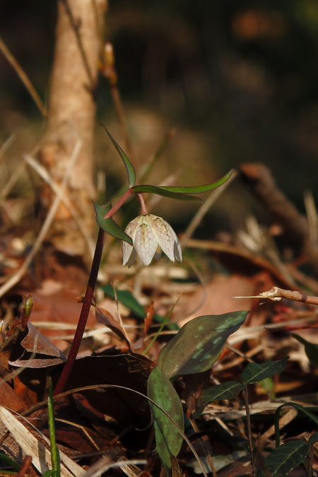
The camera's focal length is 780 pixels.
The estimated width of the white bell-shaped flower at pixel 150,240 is 1.9 cm.
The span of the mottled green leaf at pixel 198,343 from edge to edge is 1.7 cm.
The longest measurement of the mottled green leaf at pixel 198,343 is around 3.6 cm.
